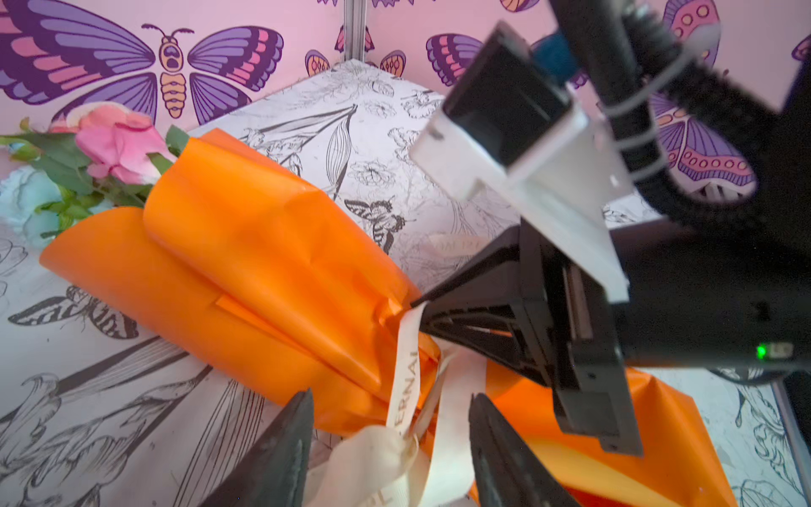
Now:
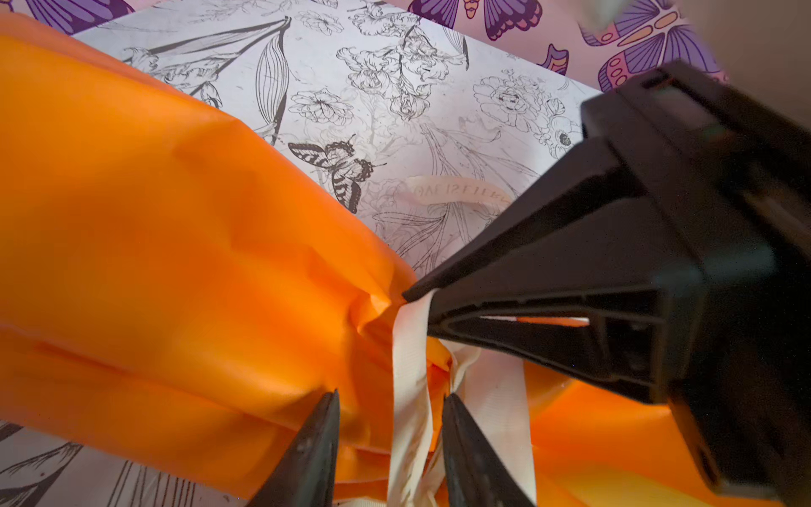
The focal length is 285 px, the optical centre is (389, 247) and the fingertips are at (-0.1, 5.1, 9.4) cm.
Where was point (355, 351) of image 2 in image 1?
[377, 336]
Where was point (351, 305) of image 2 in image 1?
[376, 305]
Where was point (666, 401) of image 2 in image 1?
[549, 381]
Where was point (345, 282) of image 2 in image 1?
[374, 291]
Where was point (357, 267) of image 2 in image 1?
[383, 283]
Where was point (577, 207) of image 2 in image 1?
[496, 262]
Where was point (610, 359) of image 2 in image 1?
[520, 353]
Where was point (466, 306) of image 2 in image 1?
[441, 312]
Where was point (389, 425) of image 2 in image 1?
[391, 381]
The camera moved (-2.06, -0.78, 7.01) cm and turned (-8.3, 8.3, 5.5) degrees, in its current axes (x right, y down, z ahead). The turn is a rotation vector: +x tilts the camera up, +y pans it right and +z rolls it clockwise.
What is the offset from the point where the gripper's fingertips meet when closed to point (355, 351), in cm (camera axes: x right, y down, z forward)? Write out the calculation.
In image 1: (377, 336)
Lens distortion: small
With the camera's turn undone = (377, 336) rotated by (8.3, -8.3, -5.5) degrees = (343, 296)
Parallax in y = 296 − 351 = -55 px
Pixels from centre = 296 − 247 = 49 px
Depth = (focal length × move down − pixels from centre × move ahead) ÷ parallax = (285 × (-0.78) − 49 × 7.01) ÷ (-55) = (-222.3 − 343.49) ÷ (-55) = -565.79 ÷ (-55) = 10.3 cm
Right of the camera ≈ -1.2 cm
Down from the camera ≈ 3.5 cm
Offset = (right, down, depth) − fingertips = (-1.2, 3.5, 10.3) − (-0.1, 5.1, 9.4) = (-1.1, -1.6, 0.9) cm
Would the fingertips close on that exact spot? no
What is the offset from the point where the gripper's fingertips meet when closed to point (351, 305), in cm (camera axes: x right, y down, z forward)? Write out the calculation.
In image 1: (376, 305)
Lens distortion: small, but non-square pixels can throw off triangulation
Depth ≈ 10.8 cm
Right of the camera = (x − centre x) × depth ÷ focal length = (351 − 389) × 10.8 ÷ 285 = -1.4 cm
Down from the camera = (y − centre y) × depth ÷ focal length = (305 − 247) × 10.8 ÷ 285 = 2.2 cm
Offset = (right, down, depth) − fingertips = (-1.4, 2.2, 10.8) − (-0.1, 5.1, 9.4) = (-1.3, -2.9, 1.4) cm
Would the fingertips close on that exact spot? no
